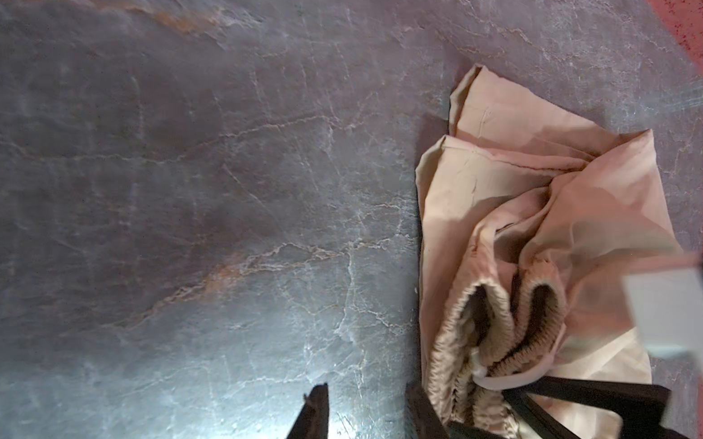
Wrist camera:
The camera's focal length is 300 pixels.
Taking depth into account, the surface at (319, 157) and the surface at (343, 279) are 2.4 inches apart.
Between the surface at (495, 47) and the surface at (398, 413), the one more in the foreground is the surface at (398, 413).
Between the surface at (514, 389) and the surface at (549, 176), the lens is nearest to the surface at (514, 389).
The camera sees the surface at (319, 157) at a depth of 6.2 inches.
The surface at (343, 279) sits 6.3 inches from the camera.
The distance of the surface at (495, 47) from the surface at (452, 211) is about 5.0 inches.
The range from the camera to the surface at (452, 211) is 7.5 inches.
